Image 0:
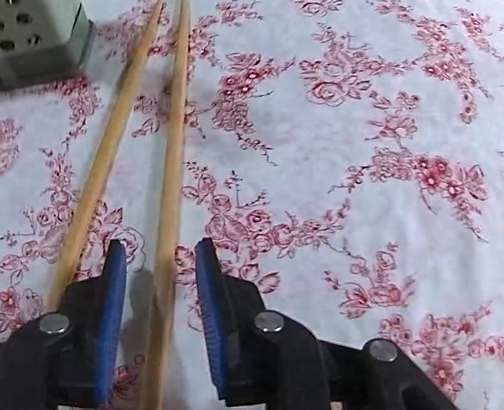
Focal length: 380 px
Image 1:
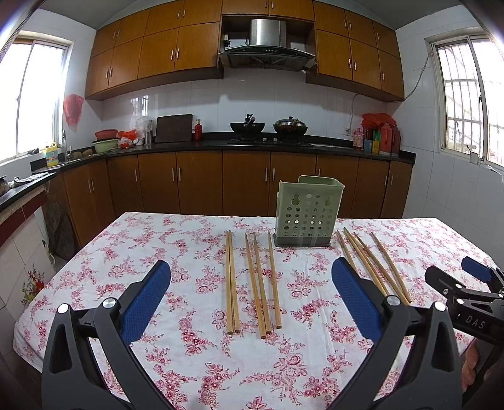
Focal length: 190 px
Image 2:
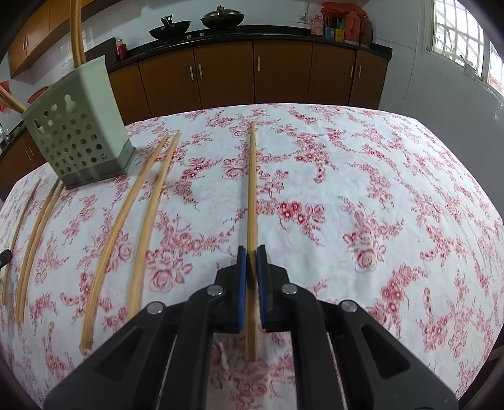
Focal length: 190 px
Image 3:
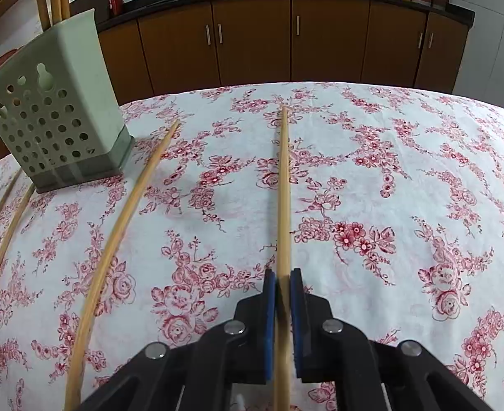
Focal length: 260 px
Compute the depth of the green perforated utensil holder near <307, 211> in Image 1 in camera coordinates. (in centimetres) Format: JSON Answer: {"value_cm": 37.4}
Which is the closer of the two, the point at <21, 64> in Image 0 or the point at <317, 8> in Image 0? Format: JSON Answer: {"value": "point at <21, 64> in Image 0"}
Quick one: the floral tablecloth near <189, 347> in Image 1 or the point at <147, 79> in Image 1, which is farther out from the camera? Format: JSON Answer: {"value": "point at <147, 79> in Image 1"}
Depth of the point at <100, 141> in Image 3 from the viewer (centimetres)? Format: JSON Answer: {"value_cm": 17.9}
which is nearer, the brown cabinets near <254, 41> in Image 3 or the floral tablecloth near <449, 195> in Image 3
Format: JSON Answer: {"value": "floral tablecloth"}
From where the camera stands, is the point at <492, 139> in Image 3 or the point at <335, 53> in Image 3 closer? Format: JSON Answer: {"value": "point at <492, 139> in Image 3"}
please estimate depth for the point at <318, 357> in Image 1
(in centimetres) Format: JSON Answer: {"value_cm": 16.7}
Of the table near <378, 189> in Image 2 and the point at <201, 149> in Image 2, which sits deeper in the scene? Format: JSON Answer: {"value": "point at <201, 149> in Image 2"}
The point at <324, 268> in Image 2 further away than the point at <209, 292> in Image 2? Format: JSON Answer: {"value": true}
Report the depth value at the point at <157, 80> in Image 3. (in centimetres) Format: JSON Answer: {"value_cm": 117.4}
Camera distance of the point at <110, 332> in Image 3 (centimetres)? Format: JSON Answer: {"value_cm": 11.3}
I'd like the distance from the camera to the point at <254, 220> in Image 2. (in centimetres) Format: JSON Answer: {"value_cm": 14.7}
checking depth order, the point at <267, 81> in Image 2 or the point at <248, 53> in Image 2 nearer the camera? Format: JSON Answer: {"value": "point at <248, 53> in Image 2"}
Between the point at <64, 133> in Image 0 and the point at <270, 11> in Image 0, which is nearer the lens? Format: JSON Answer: {"value": "point at <64, 133> in Image 0"}
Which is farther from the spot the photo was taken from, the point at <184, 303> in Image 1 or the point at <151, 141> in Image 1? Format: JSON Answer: {"value": "point at <151, 141> in Image 1"}
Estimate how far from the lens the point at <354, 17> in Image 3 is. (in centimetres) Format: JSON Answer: {"value_cm": 95.7}
